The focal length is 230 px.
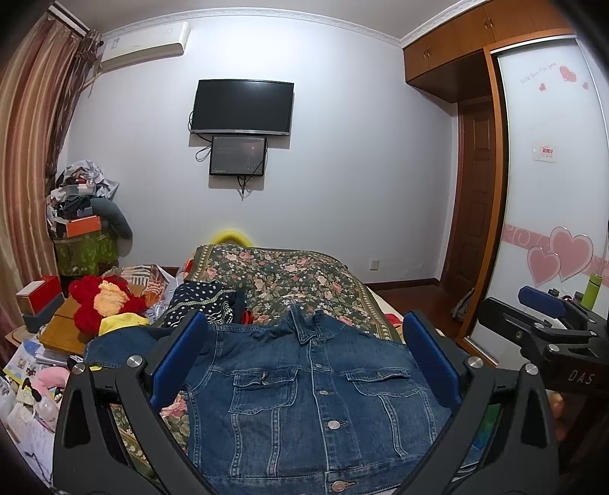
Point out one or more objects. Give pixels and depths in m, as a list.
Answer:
- bed (305, 274): 0.922 m

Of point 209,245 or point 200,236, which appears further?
point 200,236

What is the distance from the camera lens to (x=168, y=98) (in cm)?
129.2

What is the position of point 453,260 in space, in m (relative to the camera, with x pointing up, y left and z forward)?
(-0.141, -1.514, 2.053)

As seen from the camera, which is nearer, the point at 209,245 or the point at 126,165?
the point at 209,245

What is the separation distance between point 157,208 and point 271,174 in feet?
3.029

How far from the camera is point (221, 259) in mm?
892

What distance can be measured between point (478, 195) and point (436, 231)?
2.036ft

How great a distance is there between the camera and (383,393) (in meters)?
0.303

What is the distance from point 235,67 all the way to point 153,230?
1.412 meters

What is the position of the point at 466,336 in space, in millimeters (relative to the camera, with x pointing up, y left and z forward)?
(-592, -1057, 1184)

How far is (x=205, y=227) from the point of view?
64.98 inches

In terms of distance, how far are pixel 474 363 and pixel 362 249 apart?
201.4cm

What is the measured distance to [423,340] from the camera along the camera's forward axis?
0.286ft

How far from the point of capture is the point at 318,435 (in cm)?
23.1

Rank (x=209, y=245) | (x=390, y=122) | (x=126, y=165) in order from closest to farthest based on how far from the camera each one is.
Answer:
(x=209, y=245) → (x=126, y=165) → (x=390, y=122)

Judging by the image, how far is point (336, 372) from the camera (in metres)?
0.428

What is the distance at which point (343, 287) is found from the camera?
3.021ft
